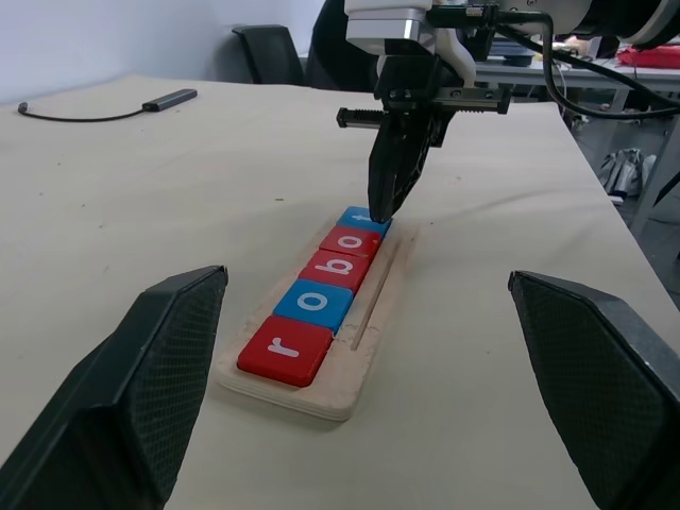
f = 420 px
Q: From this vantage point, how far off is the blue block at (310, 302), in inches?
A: 8.6 in
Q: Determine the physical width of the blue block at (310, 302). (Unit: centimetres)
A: 3.5 cm
